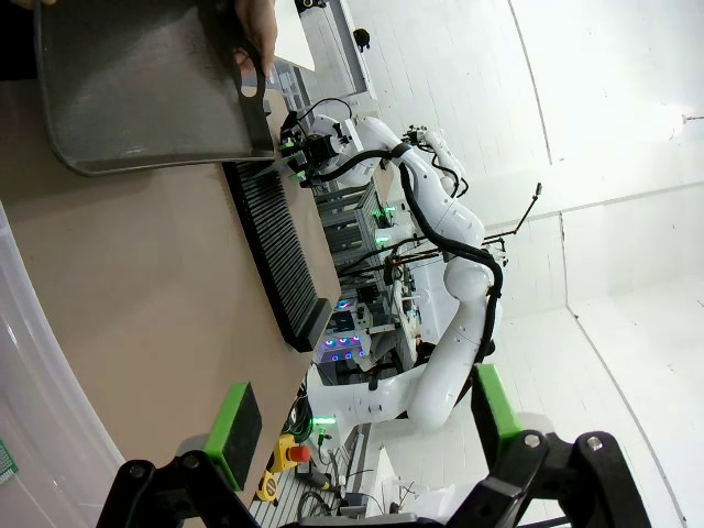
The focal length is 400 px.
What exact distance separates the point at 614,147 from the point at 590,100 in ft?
2.03

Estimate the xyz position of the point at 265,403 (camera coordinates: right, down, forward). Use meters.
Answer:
(-0.140, 0.217, 0.614)

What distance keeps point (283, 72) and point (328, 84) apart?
48.3cm

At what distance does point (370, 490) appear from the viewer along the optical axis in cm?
121.6

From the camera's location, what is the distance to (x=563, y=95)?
11.915ft

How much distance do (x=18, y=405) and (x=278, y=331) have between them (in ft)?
1.71

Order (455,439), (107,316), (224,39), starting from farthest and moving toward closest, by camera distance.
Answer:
(455,439) > (224,39) > (107,316)

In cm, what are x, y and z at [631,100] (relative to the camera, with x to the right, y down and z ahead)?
(319.6, -192.8, 345.6)

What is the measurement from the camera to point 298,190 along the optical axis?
0.97 m

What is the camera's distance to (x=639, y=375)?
10.096ft

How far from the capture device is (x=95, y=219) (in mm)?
351

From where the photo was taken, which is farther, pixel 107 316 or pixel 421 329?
pixel 421 329

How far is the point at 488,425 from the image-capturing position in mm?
121

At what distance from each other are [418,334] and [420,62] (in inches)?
111.57

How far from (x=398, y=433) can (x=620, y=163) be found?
12.831 ft

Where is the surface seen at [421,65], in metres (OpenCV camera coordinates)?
(0.741, -2.162, 3.801)

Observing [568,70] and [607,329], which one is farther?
[607,329]

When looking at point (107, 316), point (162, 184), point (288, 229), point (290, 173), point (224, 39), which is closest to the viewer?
point (107, 316)

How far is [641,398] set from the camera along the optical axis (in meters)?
2.81

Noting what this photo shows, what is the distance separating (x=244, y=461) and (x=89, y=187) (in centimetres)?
35.9

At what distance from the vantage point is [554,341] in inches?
163.58

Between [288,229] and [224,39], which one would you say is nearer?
[224,39]

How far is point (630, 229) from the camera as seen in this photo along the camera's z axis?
13.306 feet
